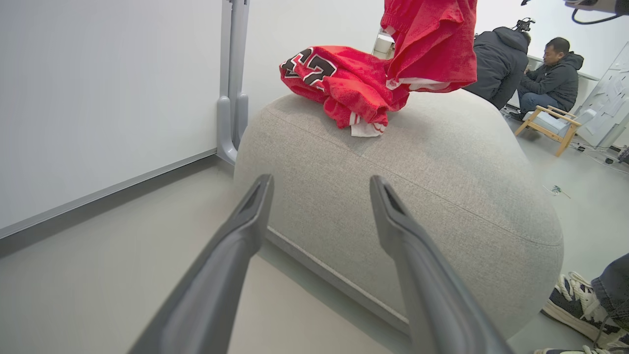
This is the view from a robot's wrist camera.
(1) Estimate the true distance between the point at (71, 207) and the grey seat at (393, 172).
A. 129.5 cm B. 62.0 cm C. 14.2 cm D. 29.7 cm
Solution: B
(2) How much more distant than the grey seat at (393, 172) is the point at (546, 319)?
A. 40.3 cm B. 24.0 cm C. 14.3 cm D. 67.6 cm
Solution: B
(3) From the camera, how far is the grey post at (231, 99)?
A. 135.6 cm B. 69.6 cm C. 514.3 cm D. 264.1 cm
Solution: B
